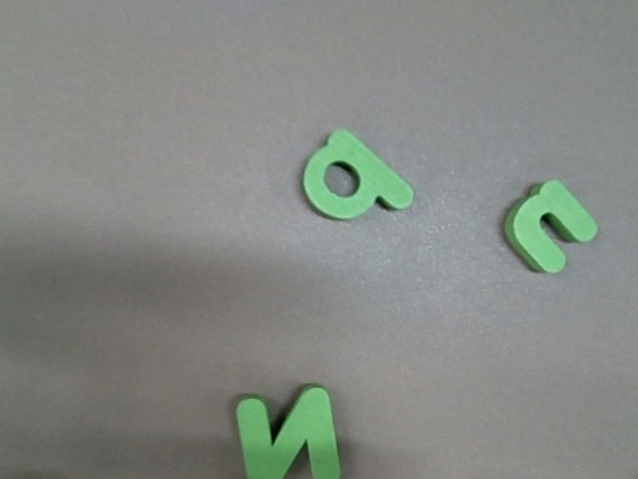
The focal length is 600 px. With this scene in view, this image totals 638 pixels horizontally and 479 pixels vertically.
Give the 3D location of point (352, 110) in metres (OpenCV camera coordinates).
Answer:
(0.011, -0.041, 0.195)

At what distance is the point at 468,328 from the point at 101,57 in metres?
0.144

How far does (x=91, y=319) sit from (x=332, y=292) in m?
0.076

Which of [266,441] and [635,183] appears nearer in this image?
[266,441]

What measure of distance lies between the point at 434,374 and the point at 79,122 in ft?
0.453

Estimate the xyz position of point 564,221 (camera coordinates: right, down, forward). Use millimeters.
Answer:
(79, -5, 192)

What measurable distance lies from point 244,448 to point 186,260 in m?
0.062

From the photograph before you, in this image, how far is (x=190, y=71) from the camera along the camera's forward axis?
0.190 metres

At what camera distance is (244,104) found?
19.2cm

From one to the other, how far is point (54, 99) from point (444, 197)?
12.6 cm

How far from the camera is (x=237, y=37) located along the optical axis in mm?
192

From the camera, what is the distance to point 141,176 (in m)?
0.188

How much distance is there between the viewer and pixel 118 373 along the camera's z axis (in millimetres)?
185

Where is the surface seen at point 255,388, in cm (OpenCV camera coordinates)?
(-2.0, 4.8, 18.9)

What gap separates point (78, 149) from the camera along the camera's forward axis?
0.186 m

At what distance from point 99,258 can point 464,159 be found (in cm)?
12.0

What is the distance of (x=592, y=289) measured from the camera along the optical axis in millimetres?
200

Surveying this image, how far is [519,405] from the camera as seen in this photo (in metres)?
0.197

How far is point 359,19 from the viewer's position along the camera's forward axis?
19.6 cm

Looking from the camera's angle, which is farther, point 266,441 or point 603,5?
point 603,5
